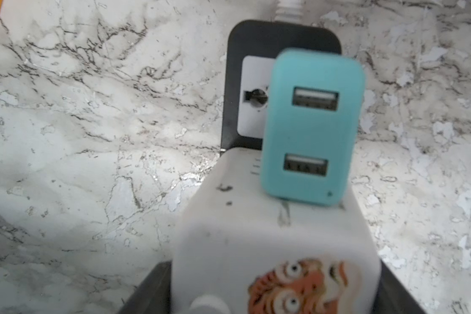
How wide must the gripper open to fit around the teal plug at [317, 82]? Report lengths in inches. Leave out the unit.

1.0

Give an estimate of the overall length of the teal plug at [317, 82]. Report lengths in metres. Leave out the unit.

0.041

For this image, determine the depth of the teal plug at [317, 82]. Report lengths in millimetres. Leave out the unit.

80

